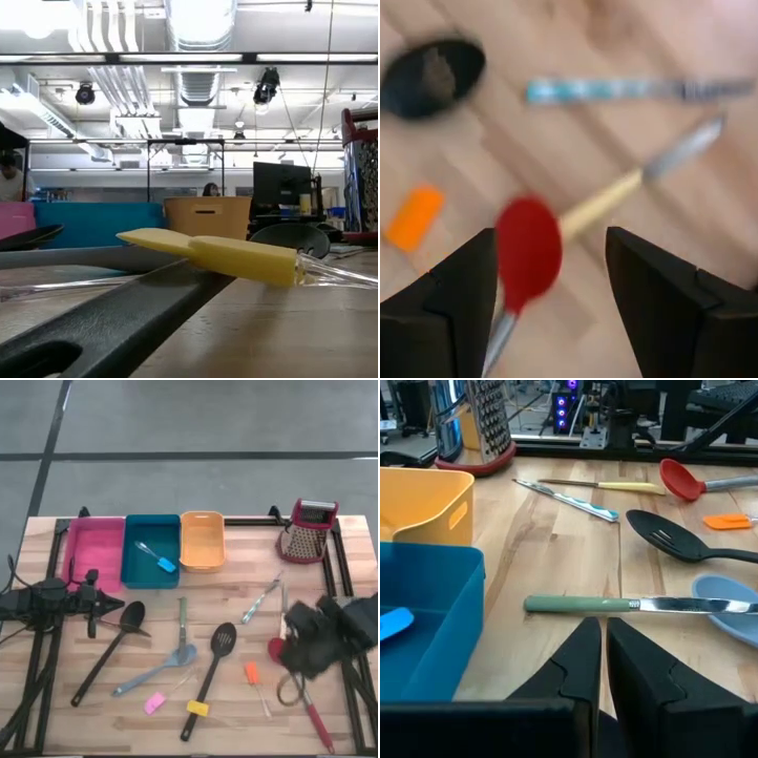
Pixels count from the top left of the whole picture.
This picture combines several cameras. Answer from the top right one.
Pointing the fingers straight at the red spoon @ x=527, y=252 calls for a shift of 0.010 meters to the left and 0.110 meters down.
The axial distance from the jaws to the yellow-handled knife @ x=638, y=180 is 0.208 meters.
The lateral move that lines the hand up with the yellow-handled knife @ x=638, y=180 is 0.095 meters to the right.
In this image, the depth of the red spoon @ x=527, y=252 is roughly 0.310 meters.
